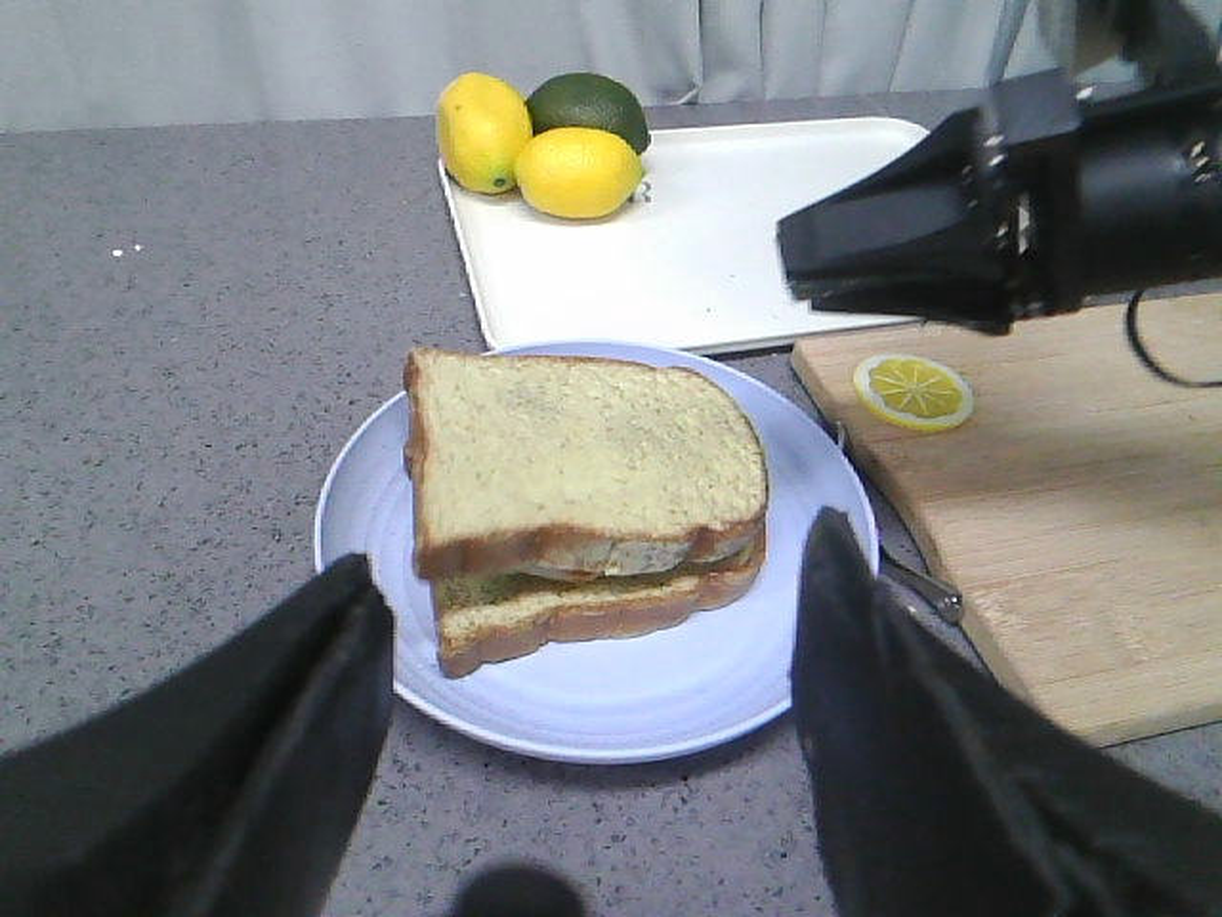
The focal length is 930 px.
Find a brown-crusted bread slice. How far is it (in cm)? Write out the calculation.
Pixel: (558, 467)
Endpoints: (407, 463), (764, 463)
Apparent span = 764 − 407 = 357 px
Actual span ≈ 14.0 cm
Distance = focal length × actual span ÷ apparent span = 930 × 14.0 ÷ 357 = 36.5 cm
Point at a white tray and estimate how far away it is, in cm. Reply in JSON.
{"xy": [680, 272], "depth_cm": 57.4}
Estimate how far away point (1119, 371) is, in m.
0.49
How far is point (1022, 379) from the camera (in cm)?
48.3
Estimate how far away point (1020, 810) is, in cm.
7.2
